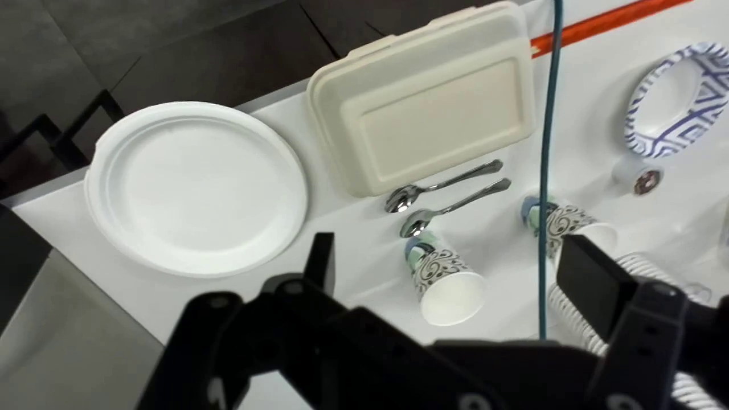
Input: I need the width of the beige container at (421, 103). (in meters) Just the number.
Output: 0.139
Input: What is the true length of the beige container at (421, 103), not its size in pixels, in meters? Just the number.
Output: 0.213
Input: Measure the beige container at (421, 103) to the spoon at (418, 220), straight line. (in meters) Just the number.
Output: 0.200
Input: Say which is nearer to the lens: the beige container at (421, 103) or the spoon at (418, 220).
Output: beige container
